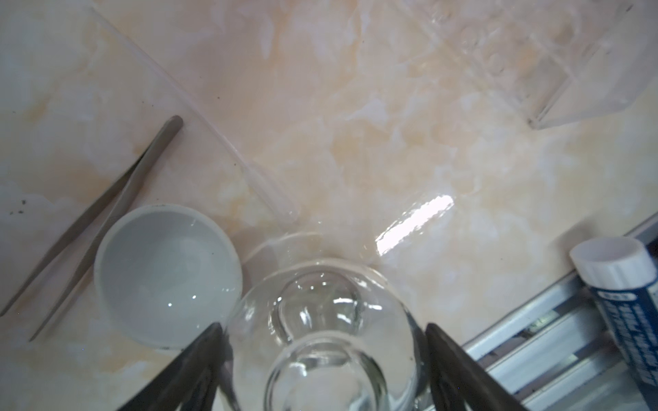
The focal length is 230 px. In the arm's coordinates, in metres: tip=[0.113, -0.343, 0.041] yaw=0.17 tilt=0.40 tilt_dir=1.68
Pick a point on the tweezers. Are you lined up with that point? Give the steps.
Tweezers: at (129, 183)
Spot straight below the gripper: (316, 295)
Gap right in the picture ≈ -0.100 m
Gap up in the picture ≈ 0.060 m
Picture right, in the arm's axes = (cos(yaw), sin(yaw)) = (cos(0.17), sin(0.17)) = (0.986, 0.169)
Picture up, in the arm's axes = (-sin(yaw), cos(yaw)) = (-0.169, 0.986)
Move = gap right * picture right + gap up * picture up = -0.100 * (0.986, 0.169) + 0.060 * (-0.169, 0.986) = (-0.109, 0.042) m
New position = tip + move = (0.113, -0.343) + (-0.109, 0.042) = (0.004, -0.301) m
Distance to move = sqrt((-0.109)^2 + 0.042^2) = 0.117 m
Lined up (within 0.02 m)? 0.117 >= 0.02, so no
